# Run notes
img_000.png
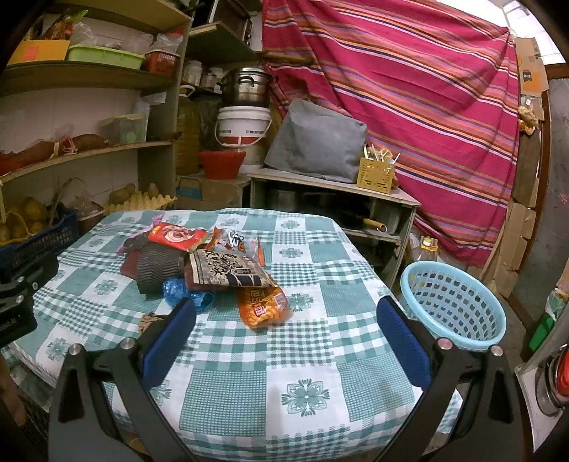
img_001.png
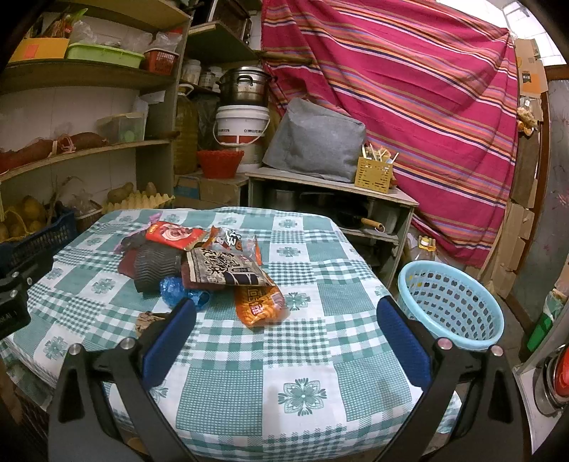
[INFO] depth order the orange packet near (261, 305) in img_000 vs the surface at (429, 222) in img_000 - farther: the surface at (429, 222) in img_000
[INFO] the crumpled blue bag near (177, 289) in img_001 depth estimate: 0.257 metres
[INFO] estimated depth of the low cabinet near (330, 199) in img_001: 1.201 metres
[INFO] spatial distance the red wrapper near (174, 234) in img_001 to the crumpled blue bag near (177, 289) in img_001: 0.122 metres
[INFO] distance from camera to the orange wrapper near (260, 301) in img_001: 0.290 metres
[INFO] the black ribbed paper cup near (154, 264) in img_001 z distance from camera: 0.273 metres
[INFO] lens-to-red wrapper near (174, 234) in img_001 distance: 0.343 metres
